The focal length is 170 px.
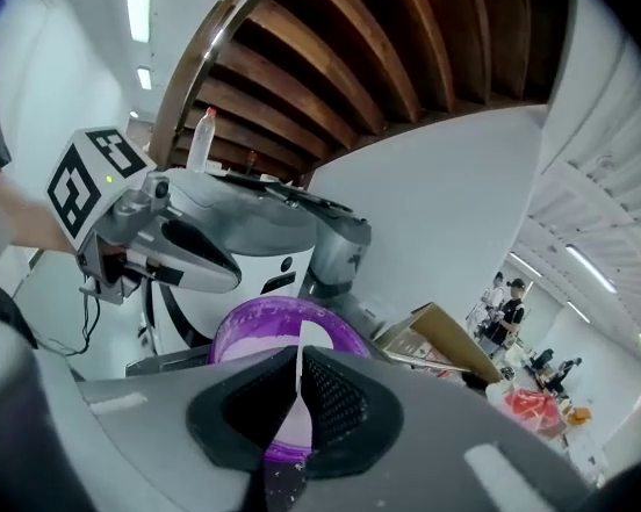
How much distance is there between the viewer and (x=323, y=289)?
100.6 centimetres

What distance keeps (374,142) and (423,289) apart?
1171 millimetres

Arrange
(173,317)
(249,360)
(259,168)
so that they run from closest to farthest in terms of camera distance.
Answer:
(249,360), (173,317), (259,168)

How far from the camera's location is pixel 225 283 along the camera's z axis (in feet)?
0.483

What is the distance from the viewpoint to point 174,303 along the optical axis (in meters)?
0.374

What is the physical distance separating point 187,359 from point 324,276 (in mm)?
807

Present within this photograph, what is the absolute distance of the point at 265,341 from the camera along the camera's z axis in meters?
0.210

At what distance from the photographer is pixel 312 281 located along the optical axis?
97.2 cm

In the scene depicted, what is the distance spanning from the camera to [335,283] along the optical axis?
104.9 centimetres

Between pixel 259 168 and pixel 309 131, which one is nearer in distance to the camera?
pixel 309 131

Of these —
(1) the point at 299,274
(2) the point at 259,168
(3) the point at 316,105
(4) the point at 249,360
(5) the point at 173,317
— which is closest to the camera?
(4) the point at 249,360

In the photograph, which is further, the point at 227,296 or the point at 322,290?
the point at 322,290

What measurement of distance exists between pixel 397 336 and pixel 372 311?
32.7 centimetres

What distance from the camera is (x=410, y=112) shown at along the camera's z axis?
0.910m

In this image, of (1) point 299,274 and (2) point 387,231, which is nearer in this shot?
(1) point 299,274

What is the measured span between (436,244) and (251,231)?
3.872 feet

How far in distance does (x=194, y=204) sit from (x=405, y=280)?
1.312 meters

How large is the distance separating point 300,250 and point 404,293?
1030 mm

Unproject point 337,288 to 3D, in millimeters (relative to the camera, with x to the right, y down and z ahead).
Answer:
(108, 206, 1100)

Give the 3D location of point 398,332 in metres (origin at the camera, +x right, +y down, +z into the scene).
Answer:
(0.321, 0.306, 0.650)

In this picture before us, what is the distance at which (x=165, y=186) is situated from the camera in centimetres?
12.3

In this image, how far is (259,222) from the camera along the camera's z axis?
37.6 cm

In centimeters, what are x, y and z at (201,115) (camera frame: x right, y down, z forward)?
(-76.6, -94.9, 82.6)
